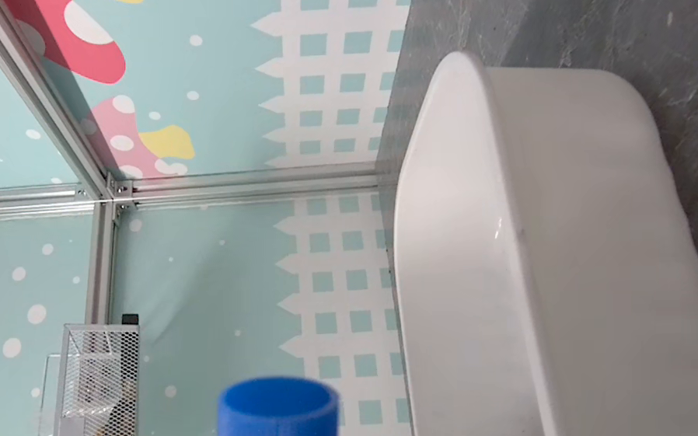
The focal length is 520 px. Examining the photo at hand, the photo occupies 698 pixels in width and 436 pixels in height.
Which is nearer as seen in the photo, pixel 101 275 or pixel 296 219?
pixel 101 275

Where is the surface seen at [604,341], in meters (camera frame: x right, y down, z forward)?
(0.073, 0.035, 0.162)

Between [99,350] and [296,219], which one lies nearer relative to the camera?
[99,350]

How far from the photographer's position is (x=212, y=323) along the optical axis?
72.8 cm

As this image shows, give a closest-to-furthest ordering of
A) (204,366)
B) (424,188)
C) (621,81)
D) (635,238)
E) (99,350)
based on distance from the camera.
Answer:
(635,238) < (621,81) < (424,188) < (99,350) < (204,366)

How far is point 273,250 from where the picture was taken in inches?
31.08

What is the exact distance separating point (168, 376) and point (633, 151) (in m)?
0.64

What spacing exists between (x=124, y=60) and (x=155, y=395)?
405mm

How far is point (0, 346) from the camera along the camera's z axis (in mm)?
678

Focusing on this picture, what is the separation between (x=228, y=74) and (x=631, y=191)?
0.54m

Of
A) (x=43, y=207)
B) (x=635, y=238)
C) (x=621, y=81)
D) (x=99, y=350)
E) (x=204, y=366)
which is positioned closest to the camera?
(x=635, y=238)

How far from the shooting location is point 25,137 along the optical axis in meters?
0.68

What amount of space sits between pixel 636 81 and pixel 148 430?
2.138 feet

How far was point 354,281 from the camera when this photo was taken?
0.78 metres

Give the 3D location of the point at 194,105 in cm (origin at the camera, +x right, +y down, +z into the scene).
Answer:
(-20.6, -13.4, 68.1)

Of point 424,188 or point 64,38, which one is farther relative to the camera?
point 64,38

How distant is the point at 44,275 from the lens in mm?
732

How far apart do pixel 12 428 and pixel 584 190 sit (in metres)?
0.75

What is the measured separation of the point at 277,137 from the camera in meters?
0.76

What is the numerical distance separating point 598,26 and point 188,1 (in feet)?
1.42

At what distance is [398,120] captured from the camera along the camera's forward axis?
61.4cm

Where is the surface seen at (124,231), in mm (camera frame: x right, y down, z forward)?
(-354, 19, 777)

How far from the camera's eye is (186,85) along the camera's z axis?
0.65 meters
